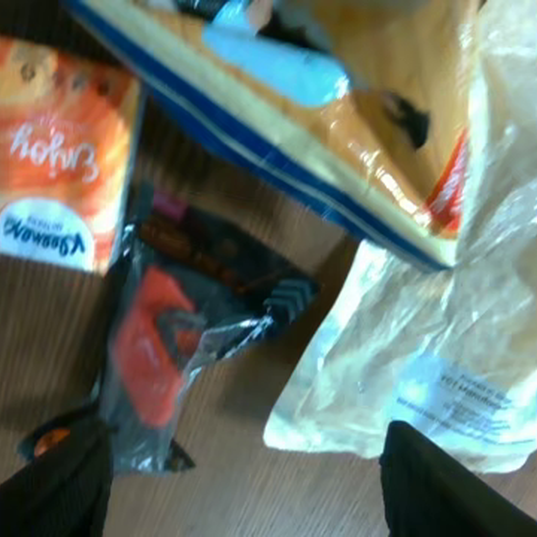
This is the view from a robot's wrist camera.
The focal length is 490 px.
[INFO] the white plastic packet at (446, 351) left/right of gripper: Right
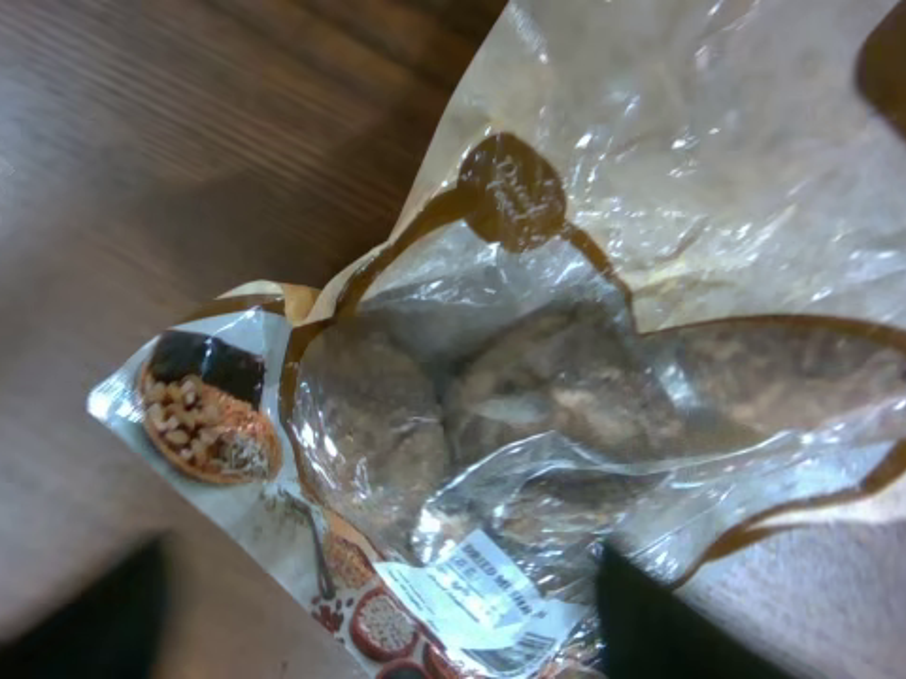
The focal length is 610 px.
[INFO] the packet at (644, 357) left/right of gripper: Right
